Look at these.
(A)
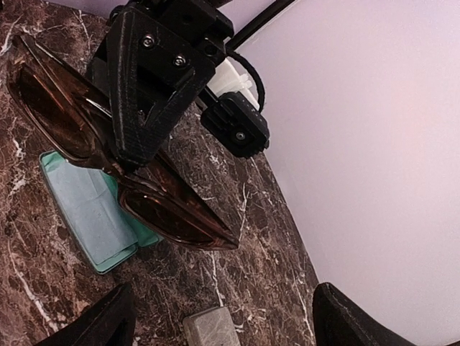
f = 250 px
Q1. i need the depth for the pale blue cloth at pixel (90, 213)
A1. 27.2 cm.

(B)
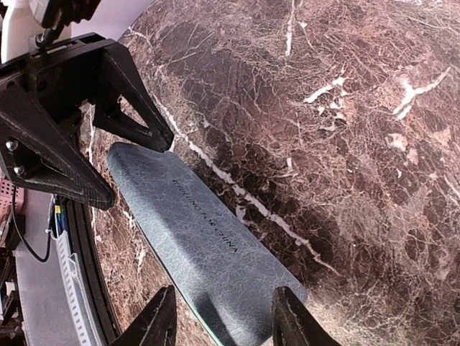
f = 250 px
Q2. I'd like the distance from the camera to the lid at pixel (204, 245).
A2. 12.0 cm.

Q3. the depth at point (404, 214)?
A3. 12.7 cm.

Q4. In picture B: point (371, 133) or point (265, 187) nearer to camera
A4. Point (371, 133).

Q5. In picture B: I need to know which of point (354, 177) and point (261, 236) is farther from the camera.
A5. Point (261, 236).

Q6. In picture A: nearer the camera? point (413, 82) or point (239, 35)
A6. Point (413, 82).

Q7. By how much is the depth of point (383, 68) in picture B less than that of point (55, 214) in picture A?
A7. 8.7 cm.

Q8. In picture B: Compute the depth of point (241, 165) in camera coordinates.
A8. 20.2 cm.

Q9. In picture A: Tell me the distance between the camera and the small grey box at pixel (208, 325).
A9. 28.0 cm.

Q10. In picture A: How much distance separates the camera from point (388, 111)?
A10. 52.7 cm.

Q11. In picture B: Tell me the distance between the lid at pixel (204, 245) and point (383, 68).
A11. 18.3 cm.

